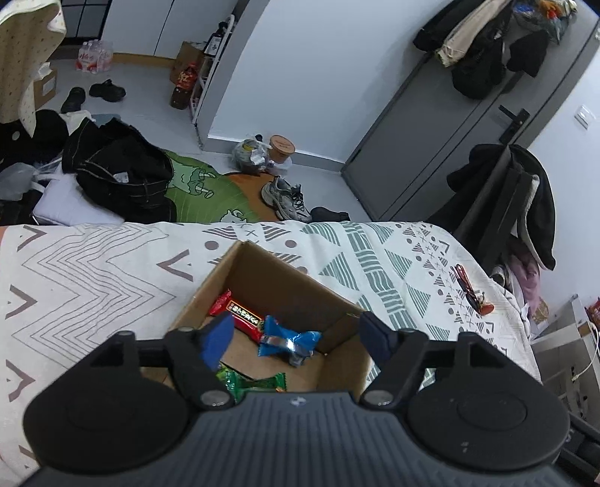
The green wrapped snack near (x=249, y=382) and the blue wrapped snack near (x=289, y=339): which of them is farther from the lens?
The blue wrapped snack
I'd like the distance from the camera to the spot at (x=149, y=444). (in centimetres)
4.0 cm
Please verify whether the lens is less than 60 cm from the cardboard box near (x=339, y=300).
Yes
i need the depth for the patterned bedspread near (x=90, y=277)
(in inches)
9.4 in
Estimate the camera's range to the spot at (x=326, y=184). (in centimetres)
162.4 cm
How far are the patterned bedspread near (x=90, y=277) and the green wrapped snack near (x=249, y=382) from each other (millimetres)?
200 mm
